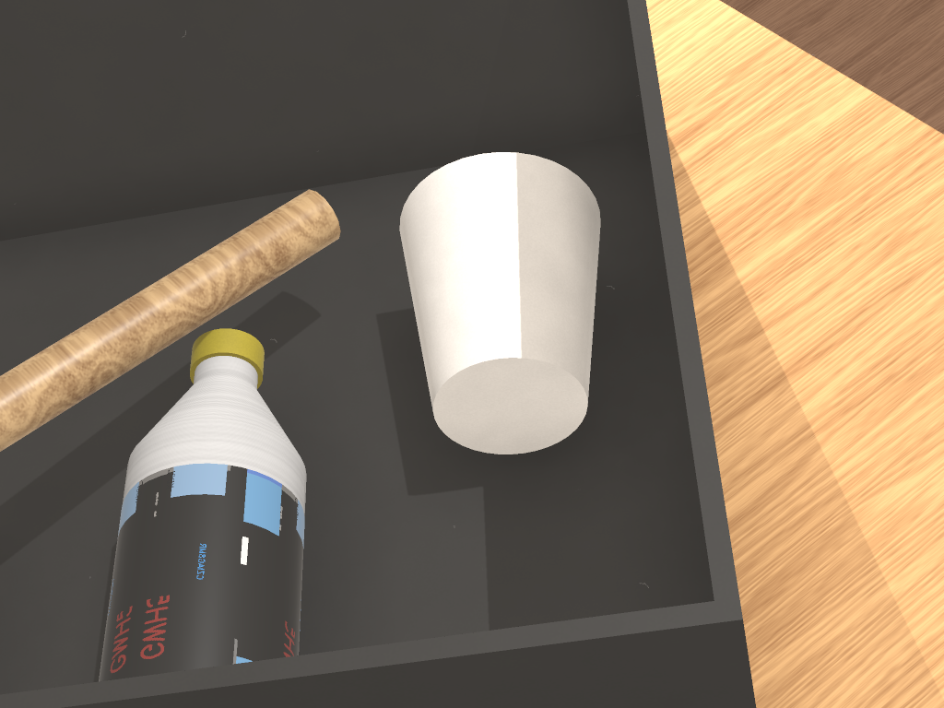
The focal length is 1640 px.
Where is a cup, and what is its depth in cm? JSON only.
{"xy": [504, 298], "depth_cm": 62.1}
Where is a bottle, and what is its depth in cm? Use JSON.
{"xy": [209, 527], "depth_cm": 58.9}
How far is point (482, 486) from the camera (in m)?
0.660
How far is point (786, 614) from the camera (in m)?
0.600
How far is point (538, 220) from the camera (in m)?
0.644
